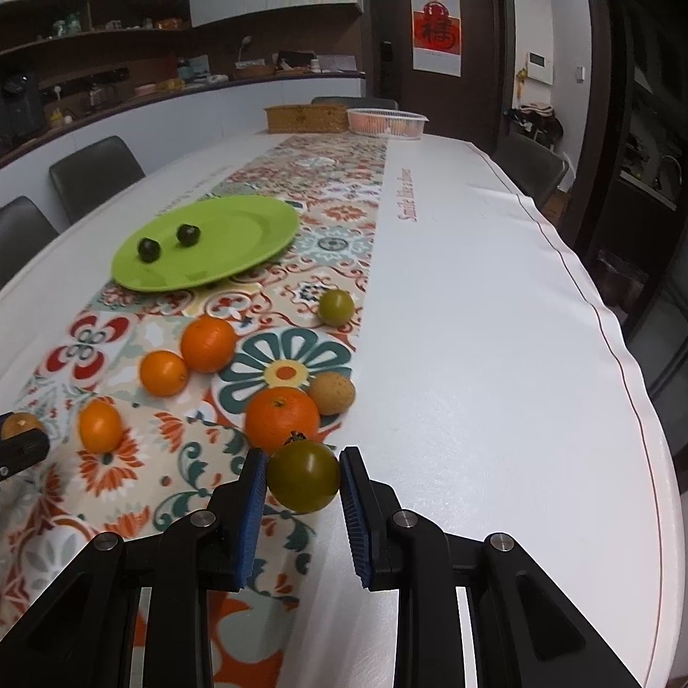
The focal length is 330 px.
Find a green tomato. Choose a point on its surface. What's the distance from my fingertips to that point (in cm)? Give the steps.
Where the fingertips would meet: pixel (305, 458), depth: about 12.9 cm
Green tomato: pixel (302, 473), depth: about 10.9 cm
Ahead = object depth - fingertip depth = 10.9 - 12.9 = -2.0 cm
Right of the fingertips: about -0.1 cm
Down from the fingertips: about 0.0 cm
Straight-line distance = sqrt(ahead^2 + right^2 + down^2) = sqrt((-2.0)^2 + (-0.1)^2 + 0.0^2) = 2.0 cm
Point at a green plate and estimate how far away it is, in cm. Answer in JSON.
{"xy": [243, 230], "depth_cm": 35.9}
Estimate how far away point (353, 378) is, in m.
0.22
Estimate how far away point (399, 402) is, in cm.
20.2
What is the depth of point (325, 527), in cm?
15.5
